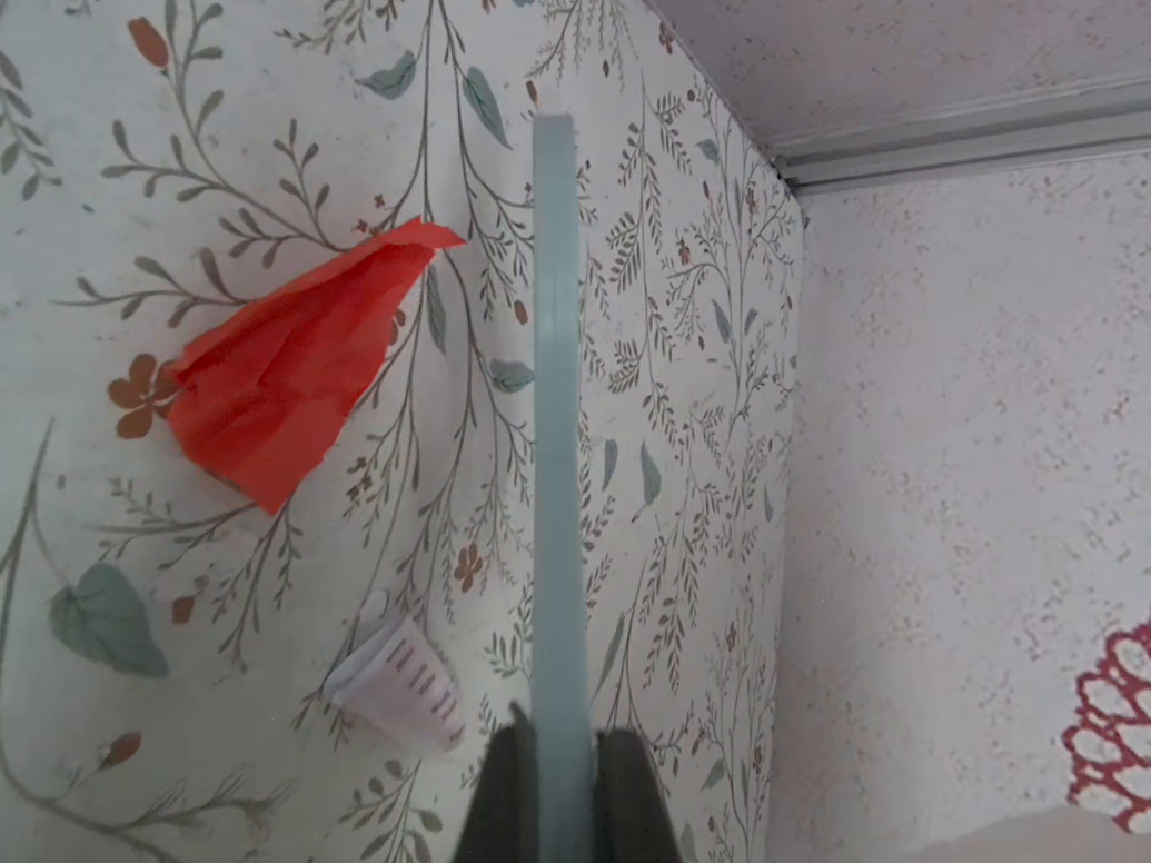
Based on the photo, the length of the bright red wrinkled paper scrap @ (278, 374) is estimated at 6.9 centimeters.
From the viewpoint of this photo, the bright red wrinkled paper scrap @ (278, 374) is 19.7 centimeters away.
